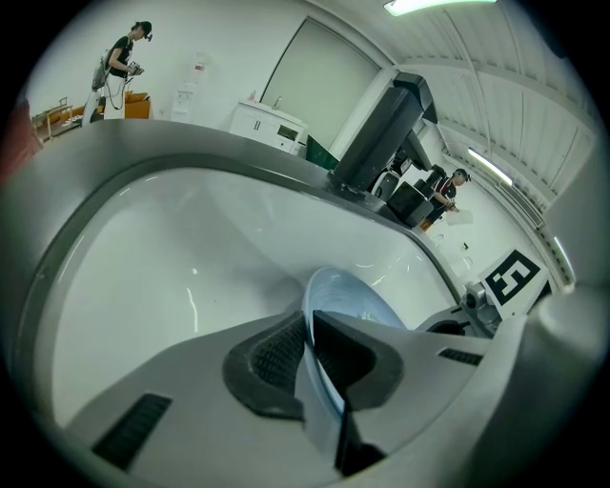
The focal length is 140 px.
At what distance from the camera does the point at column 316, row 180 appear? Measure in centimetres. 15.7
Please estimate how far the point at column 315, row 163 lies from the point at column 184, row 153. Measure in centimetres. 237.8
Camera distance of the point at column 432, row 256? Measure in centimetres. 25.3
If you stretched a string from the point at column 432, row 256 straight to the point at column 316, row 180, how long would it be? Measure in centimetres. 29.6
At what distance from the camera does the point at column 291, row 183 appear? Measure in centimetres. 13.1
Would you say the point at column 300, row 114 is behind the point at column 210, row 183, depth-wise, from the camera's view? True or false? true
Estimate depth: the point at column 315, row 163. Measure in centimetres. 211.8
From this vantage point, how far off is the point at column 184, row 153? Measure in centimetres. 8.0
